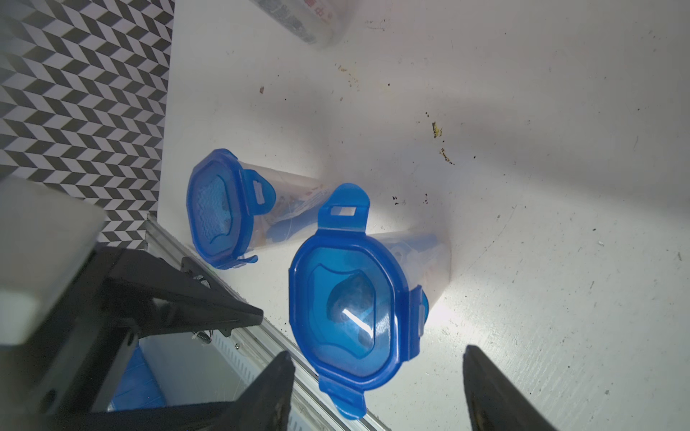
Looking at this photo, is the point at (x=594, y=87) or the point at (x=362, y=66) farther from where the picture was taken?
The point at (x=362, y=66).
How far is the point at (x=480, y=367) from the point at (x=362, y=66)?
30.2 centimetres.
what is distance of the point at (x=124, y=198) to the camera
56.1 centimetres.
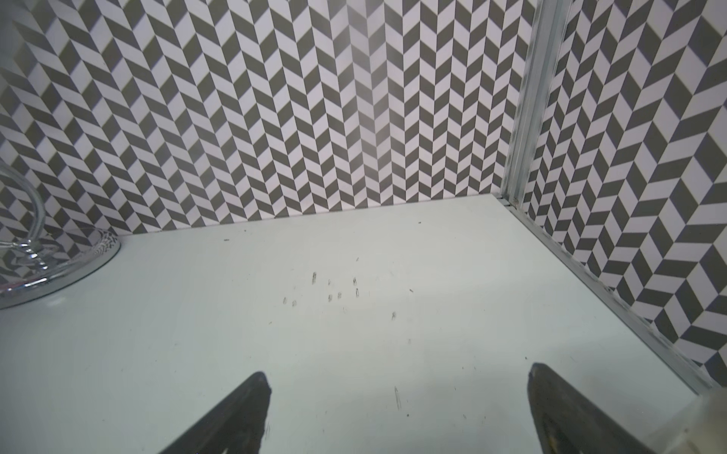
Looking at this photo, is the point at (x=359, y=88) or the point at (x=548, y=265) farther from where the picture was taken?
The point at (x=359, y=88).
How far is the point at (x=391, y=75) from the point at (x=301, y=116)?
14.9 centimetres.
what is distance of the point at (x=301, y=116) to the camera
39.2 centimetres.
